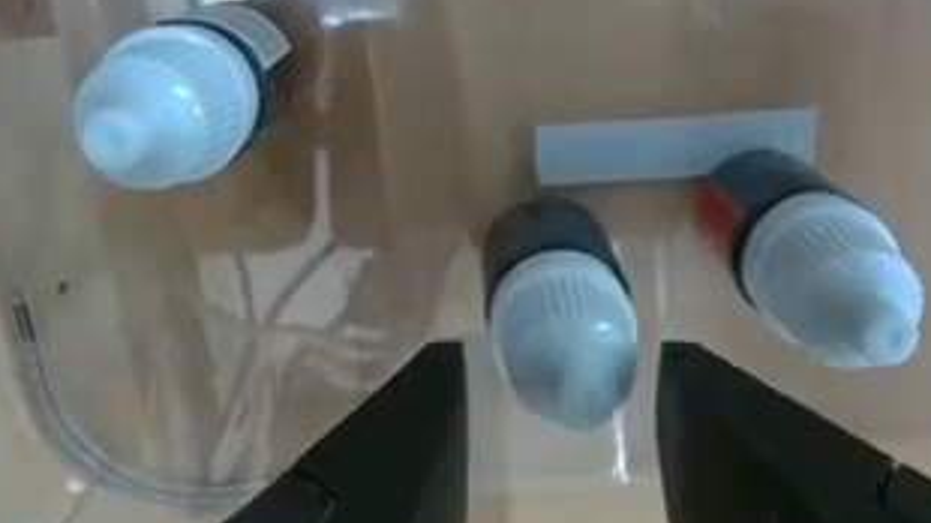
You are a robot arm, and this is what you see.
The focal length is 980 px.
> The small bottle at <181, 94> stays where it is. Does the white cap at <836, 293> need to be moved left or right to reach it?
left
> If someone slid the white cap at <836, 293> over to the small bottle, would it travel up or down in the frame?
up
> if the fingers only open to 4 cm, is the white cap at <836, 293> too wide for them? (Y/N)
N
